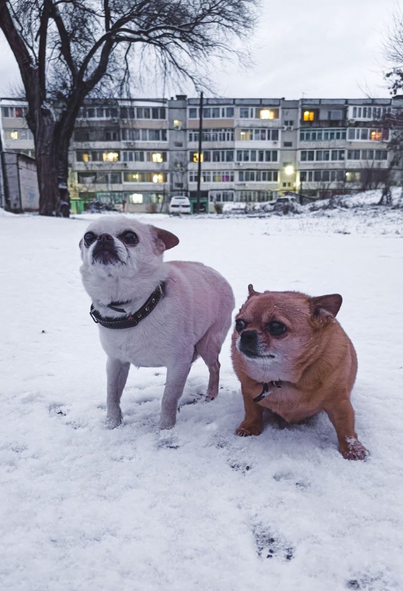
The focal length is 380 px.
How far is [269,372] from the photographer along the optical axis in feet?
7.64

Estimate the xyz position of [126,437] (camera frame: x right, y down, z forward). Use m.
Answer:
(-0.51, 0.97, 2.63)

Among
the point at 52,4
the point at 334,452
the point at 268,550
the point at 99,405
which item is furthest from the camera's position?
the point at 52,4

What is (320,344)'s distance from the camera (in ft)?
7.64

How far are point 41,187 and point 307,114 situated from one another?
143 ft

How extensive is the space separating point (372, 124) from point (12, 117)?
1799 inches

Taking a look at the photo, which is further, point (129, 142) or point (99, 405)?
point (129, 142)

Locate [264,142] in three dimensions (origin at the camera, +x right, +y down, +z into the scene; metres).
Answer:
(8.32, -20.22, 50.78)

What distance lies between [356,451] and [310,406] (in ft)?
1.24

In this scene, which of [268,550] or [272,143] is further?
[272,143]

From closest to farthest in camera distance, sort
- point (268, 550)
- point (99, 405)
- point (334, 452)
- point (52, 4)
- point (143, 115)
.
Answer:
1. point (268, 550)
2. point (334, 452)
3. point (99, 405)
4. point (52, 4)
5. point (143, 115)

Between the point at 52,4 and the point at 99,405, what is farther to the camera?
the point at 52,4

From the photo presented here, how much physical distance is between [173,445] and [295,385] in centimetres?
90

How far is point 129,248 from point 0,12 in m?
17.3

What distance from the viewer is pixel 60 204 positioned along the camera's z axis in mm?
18297

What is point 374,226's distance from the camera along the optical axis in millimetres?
18094

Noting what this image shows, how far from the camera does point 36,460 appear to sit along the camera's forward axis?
2.36 meters

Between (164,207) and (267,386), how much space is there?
4989 centimetres

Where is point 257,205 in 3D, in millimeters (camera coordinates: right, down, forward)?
(5946, -9518, 40750)

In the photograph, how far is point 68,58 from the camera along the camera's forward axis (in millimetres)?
18406

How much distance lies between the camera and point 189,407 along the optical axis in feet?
10.1

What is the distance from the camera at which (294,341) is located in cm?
226

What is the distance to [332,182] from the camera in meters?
50.8
